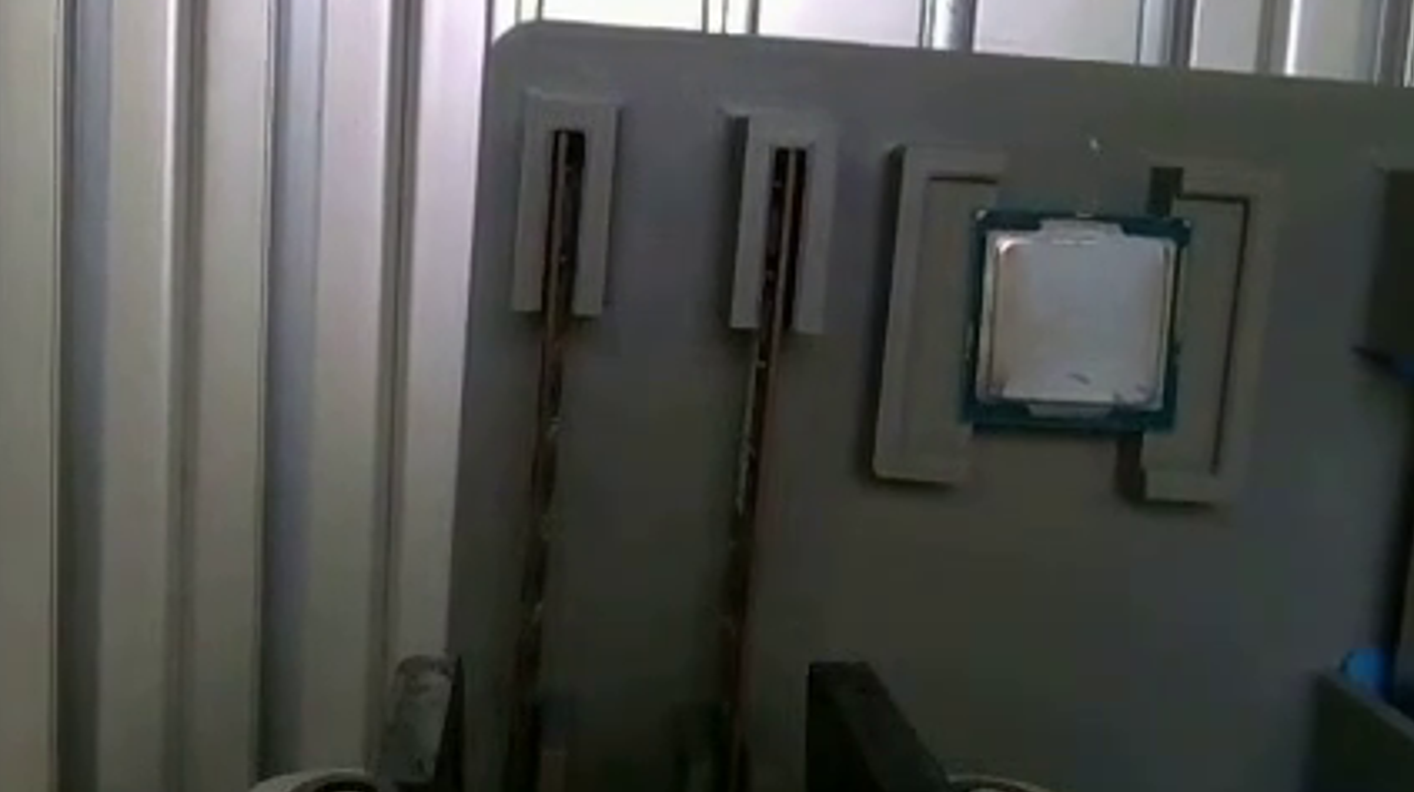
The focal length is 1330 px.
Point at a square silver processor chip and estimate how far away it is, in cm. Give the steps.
Position in the image: (1071, 332)
Edges: (1070, 426), (1083, 219)
Size in the image = √((1083 − 1070)² + (426 − 219)²) = 207 px
Physical size ≈ 3.5 cm
Distance = focal length × physical size / size in the image = 1330 × 3.5 / 207 = 22.5 cm
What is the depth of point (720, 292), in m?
0.235
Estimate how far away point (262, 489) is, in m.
0.248
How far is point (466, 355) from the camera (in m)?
0.239
